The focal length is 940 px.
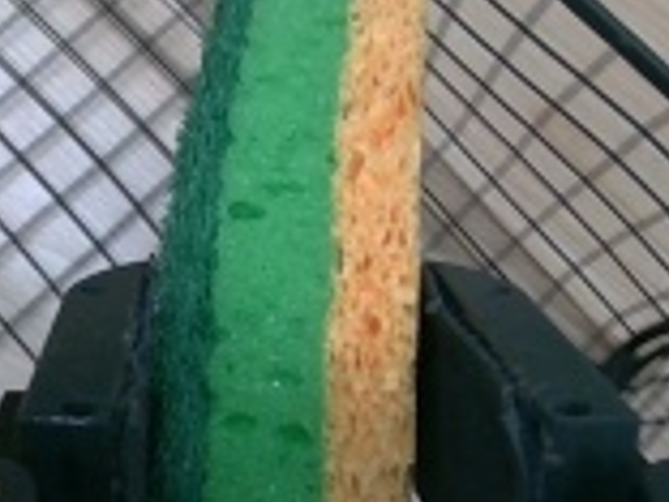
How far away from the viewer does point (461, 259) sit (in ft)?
0.69

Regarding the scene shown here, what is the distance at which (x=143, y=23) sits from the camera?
0.697ft

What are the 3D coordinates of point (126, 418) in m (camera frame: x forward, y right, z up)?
(0.075, -0.017, -0.014)

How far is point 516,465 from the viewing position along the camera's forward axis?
0.08m

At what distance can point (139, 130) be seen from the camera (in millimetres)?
205

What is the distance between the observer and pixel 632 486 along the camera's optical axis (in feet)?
0.25

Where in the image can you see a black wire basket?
[589,40]

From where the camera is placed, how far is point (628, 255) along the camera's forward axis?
21.5cm

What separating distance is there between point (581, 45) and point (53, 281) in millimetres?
133

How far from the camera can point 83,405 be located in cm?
7.4

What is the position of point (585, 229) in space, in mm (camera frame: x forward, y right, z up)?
(215, 54, 5)

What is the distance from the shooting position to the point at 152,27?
213 millimetres
